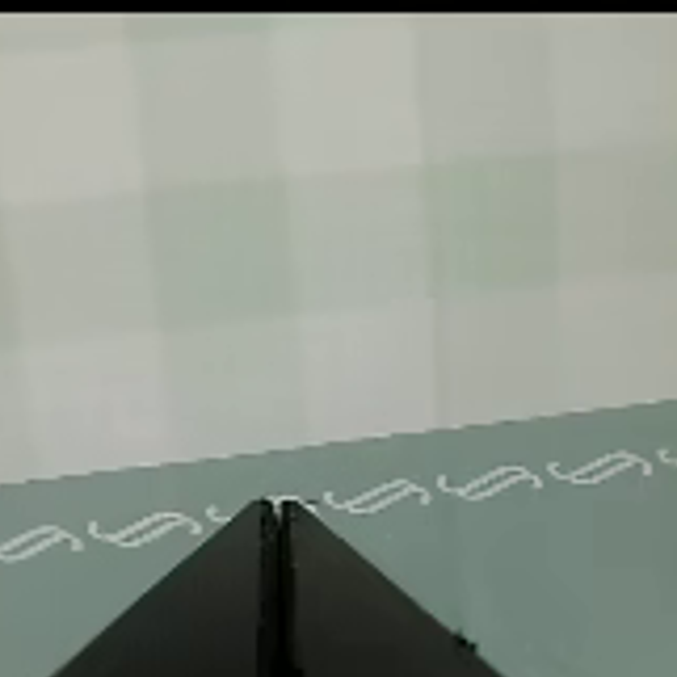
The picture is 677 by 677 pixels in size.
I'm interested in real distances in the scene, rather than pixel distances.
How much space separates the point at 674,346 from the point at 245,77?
0.152 m

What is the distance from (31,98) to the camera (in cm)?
27.2

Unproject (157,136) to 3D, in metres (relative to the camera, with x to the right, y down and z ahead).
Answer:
(-0.050, -0.056, 0.279)

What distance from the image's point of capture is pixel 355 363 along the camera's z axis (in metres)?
0.299

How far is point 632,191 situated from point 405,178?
68 millimetres

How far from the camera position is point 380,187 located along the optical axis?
290 mm

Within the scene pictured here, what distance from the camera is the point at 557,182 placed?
298mm

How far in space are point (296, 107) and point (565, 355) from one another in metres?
0.109

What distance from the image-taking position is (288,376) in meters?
0.296

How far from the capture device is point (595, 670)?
1.081 ft

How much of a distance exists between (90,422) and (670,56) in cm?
19.6

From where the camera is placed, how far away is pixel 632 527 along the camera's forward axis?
0.322 metres

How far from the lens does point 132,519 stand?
0.975 ft

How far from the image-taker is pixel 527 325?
1.001 feet

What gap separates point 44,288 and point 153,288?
0.100 feet

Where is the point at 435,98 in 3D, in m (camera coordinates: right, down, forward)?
(0.027, -0.067, 0.288)

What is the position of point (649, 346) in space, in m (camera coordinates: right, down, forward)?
(0.095, 0.003, 0.313)

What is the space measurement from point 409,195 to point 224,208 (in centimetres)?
5.3
